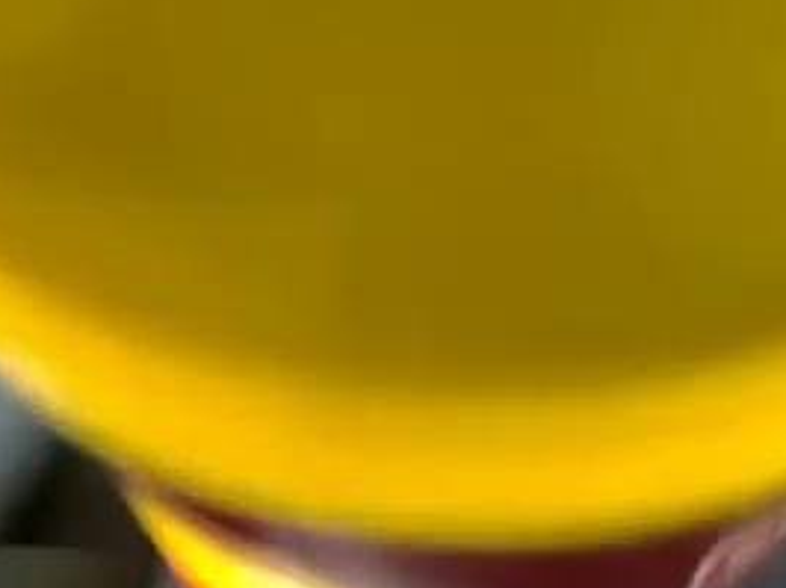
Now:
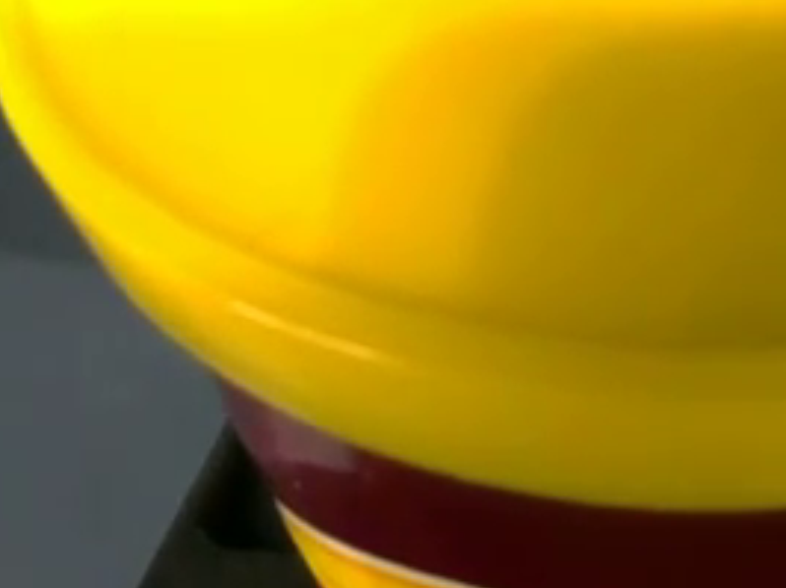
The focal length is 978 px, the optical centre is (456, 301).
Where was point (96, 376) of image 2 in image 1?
out of view
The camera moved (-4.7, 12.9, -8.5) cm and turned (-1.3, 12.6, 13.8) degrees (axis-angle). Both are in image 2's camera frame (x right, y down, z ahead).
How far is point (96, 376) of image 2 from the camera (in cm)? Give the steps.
In image 1: out of view, so can't triangulate
Depth by eye: about 25.8 cm
